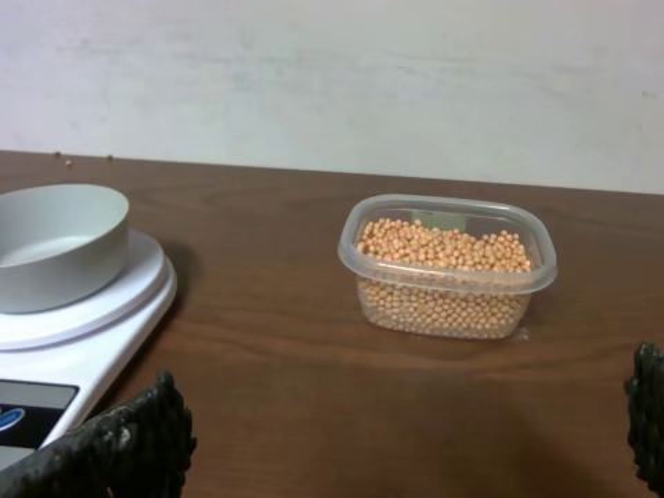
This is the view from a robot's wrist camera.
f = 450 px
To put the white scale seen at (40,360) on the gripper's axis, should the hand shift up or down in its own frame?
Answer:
down
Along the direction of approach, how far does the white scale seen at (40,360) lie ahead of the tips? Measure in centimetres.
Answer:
15.4 cm
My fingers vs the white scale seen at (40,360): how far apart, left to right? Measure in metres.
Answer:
0.226 m left
